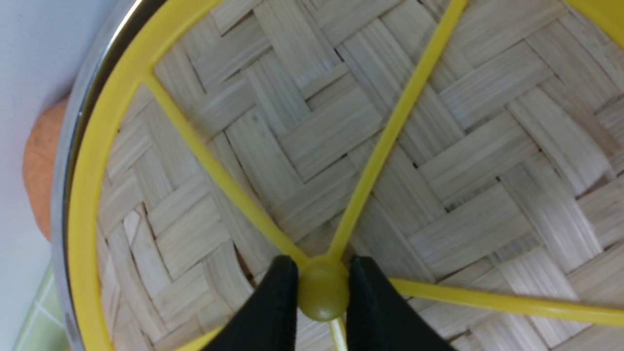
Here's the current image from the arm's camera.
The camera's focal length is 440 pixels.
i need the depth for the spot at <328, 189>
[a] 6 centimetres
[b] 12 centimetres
b
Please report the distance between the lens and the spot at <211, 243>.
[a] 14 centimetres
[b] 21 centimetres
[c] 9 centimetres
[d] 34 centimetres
a
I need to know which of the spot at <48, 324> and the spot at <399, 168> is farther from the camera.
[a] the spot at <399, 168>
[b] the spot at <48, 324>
b
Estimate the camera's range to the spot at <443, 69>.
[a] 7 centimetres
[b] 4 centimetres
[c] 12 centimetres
c
